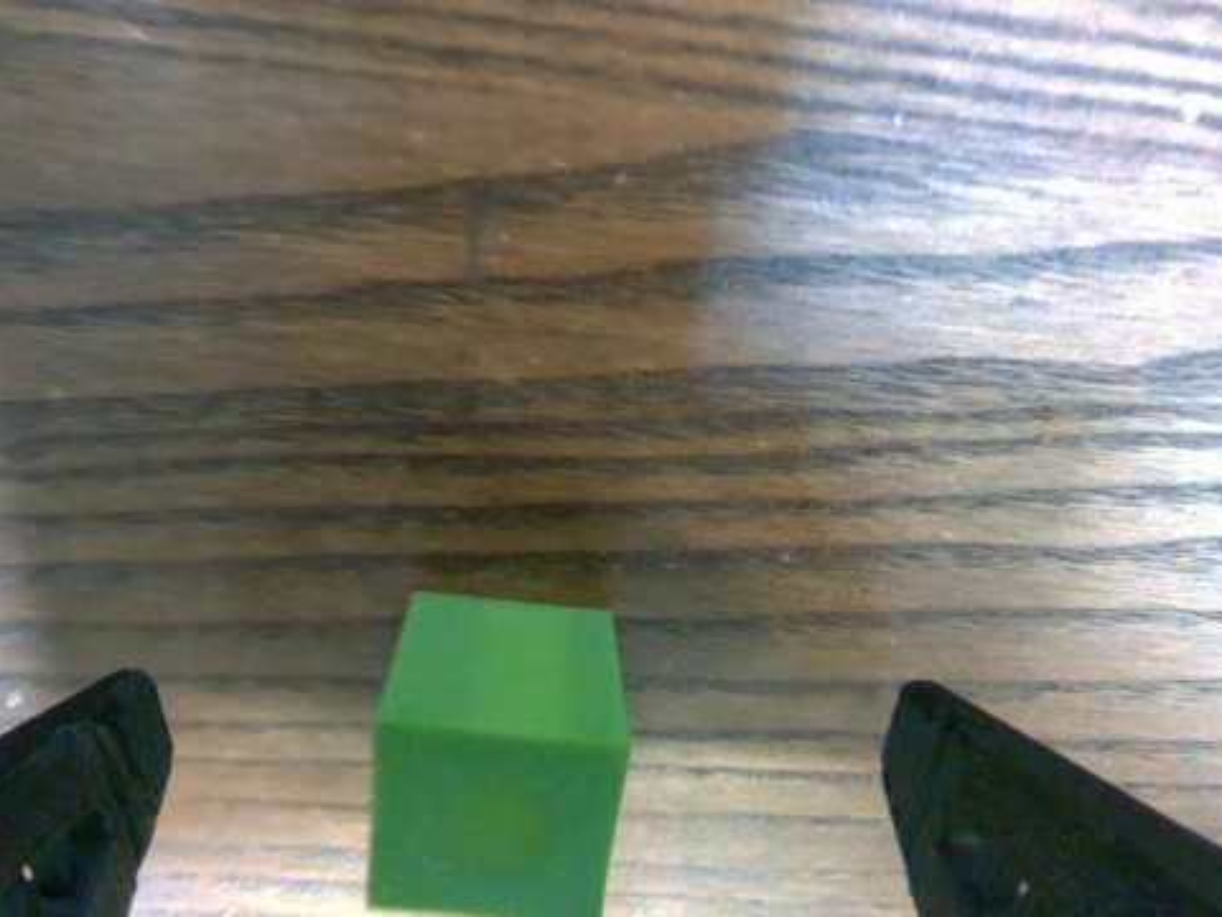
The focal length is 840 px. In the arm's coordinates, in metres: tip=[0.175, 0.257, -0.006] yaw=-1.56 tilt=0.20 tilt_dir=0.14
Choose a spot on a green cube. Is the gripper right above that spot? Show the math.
Green cube: at (502, 750)
Going straight down, the gripper lands at: (523, 723)
Error right in the image ~ -0.001 m
Error up in the image ~ 0.006 m, ignoring height (the point only appears below the landing spot because of the viewpoint)
Image right, in the arm's axes = (cos(yaw), sin(yaw)) = (cos(-1.56), sin(-1.56)) = (0.011, -1.000)
Image up, in the arm's axes = (-sin(yaw), cos(yaw)) = (1.000, 0.011)
Move = error right * image right + error up * image up = -0.001 * (0.011, -1.000) + 0.006 * (1.000, 0.011) = (0.006, 0.001) m
Goal = tip + move = (0.175, 0.257) + (0.006, 0.001) = (0.181, 0.258) m
Length of the move = sqrt(0.006**2 + 0.001**2) = 0.006 m
Lined up (within 0.02 m)? 0.006 < 0.02, so yes
